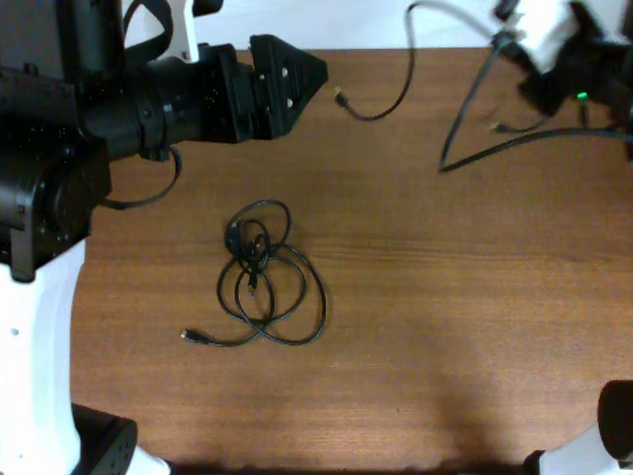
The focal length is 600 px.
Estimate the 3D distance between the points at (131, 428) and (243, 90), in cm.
29.3
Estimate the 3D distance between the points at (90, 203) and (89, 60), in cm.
8.0
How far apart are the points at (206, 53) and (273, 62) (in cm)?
4.5
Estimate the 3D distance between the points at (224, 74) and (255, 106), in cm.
3.2
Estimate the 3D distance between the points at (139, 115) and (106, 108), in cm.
2.3
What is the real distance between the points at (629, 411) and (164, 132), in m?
0.40
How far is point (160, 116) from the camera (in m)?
0.39
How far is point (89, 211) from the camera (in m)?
0.34
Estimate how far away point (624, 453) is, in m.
0.47
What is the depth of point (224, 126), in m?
0.41
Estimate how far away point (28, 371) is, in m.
0.35
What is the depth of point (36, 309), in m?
0.33
